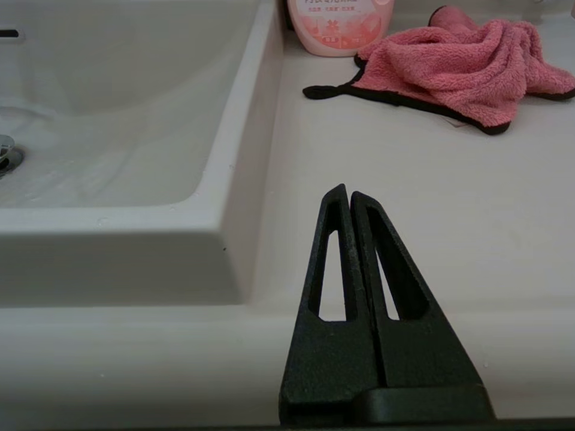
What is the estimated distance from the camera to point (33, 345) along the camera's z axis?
7.42 inches

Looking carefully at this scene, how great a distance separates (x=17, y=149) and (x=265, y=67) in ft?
0.954

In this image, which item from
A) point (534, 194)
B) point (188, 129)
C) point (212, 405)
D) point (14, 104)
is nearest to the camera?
point (212, 405)

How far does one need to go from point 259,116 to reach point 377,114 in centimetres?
11.1

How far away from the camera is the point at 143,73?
0.429 meters

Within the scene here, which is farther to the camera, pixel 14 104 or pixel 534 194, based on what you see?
pixel 14 104

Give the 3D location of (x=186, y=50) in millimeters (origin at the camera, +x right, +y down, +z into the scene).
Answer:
(-104, -173, 413)

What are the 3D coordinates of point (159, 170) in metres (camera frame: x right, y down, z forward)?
(-0.108, -0.038, 0.340)

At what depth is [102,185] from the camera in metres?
0.346

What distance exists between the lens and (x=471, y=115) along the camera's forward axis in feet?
0.931

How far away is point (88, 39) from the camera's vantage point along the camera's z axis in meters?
0.421

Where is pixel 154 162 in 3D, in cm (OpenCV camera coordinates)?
(-11.7, -4.7, 35.3)

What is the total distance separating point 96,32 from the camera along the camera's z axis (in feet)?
1.370

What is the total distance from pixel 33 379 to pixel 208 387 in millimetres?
80

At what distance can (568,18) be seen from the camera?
1.446ft

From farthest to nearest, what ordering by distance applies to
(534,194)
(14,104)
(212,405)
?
(14,104) > (534,194) > (212,405)

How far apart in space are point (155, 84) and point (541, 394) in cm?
43.5

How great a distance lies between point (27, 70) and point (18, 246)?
0.361 meters

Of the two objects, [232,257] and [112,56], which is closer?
[232,257]

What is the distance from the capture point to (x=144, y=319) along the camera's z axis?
192 millimetres

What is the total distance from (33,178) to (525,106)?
0.453 metres

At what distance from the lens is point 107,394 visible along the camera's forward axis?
0.179 metres

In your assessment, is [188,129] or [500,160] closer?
[500,160]
